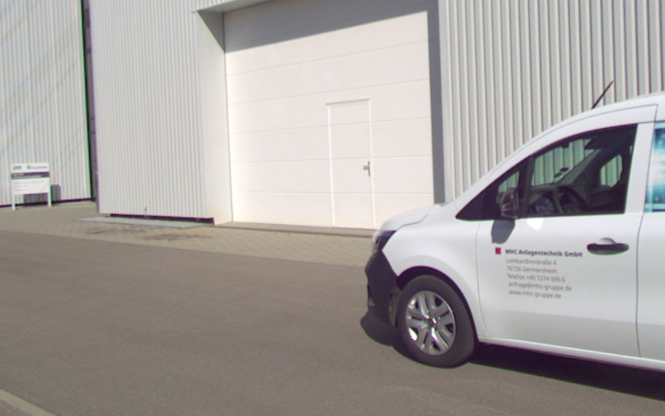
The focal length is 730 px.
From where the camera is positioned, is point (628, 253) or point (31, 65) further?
point (31, 65)

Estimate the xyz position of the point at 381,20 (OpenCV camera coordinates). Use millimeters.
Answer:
(858, -3127, 12348)

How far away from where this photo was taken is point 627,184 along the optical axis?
157 inches

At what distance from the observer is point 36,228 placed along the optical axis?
59.7 feet

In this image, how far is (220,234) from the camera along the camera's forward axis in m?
14.1

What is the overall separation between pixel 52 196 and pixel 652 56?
2287 centimetres

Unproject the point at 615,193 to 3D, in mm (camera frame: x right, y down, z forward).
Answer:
(1632, -78, 4099)

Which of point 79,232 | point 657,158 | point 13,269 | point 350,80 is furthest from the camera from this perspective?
point 79,232

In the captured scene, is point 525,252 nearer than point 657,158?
No

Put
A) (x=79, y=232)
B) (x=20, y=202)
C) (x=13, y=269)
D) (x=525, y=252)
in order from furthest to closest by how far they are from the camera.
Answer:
1. (x=20, y=202)
2. (x=79, y=232)
3. (x=13, y=269)
4. (x=525, y=252)

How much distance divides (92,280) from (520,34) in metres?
6.54

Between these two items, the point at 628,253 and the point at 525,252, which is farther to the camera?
the point at 525,252

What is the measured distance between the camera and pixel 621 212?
4.01m

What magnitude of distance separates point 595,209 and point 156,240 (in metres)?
10.9

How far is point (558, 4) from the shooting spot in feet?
30.5

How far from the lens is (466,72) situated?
34.1 ft

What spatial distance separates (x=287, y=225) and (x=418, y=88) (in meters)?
4.21

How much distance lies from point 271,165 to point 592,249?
1108 centimetres

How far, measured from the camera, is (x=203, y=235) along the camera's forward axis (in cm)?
1417

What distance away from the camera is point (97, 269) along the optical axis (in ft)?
35.6

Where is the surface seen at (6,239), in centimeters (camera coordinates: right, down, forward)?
(-685, 63, 1601)

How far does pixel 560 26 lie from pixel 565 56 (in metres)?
0.39

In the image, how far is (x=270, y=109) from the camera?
1470cm
